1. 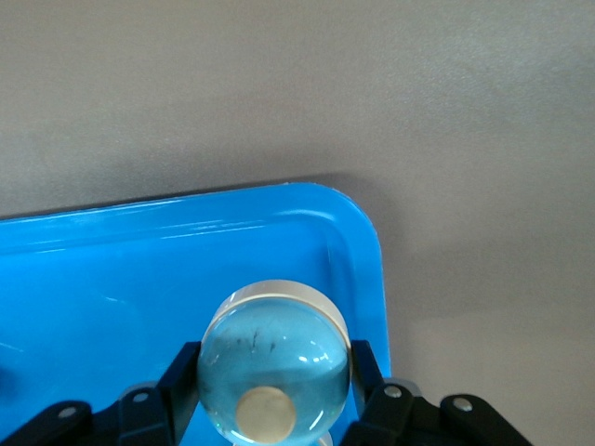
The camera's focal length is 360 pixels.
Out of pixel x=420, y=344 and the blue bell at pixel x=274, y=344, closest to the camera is the blue bell at pixel x=274, y=344.
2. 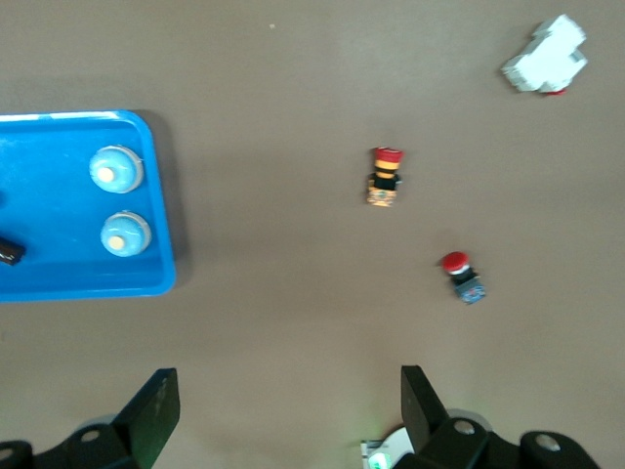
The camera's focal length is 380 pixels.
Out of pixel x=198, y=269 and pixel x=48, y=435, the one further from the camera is pixel x=48, y=435.
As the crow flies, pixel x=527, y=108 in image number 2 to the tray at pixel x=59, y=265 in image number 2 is 71.6 cm.
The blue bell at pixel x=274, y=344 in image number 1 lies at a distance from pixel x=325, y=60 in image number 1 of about 13.4 cm.
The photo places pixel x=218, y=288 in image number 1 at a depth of 20.6 cm.
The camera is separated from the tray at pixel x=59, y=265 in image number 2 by 57.1 cm.
